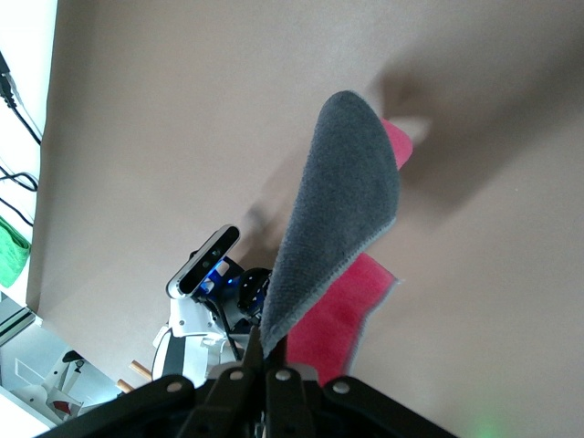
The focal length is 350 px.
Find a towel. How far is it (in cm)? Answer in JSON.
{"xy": [345, 205], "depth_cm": 16.6}
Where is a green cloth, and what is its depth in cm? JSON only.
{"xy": [15, 248], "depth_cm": 85.4}
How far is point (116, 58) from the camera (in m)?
0.472
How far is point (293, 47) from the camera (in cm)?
37.8
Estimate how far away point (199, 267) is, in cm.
41.3
